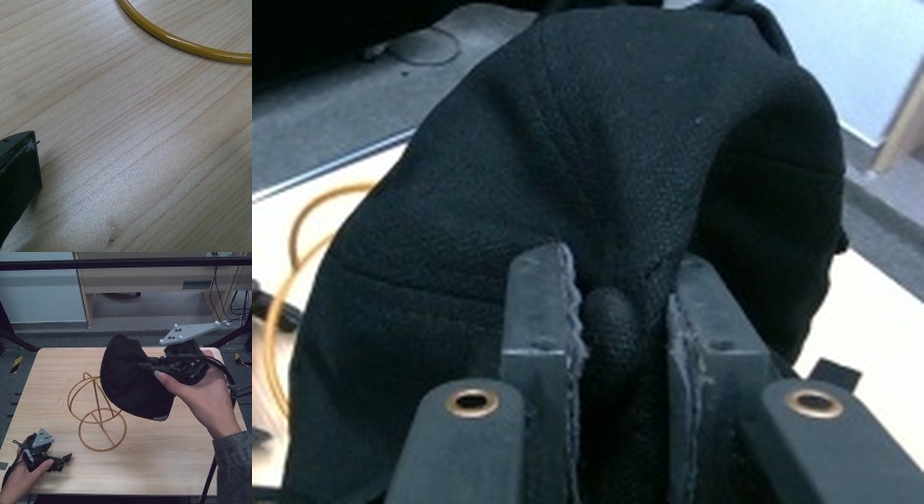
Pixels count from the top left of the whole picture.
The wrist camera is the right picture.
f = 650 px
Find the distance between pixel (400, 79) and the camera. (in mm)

1731

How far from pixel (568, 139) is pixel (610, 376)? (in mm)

47

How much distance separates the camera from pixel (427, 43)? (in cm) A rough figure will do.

186

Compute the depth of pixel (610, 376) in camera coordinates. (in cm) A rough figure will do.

9

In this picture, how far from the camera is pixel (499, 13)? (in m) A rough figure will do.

2.01

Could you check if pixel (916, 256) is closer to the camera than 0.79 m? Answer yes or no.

no

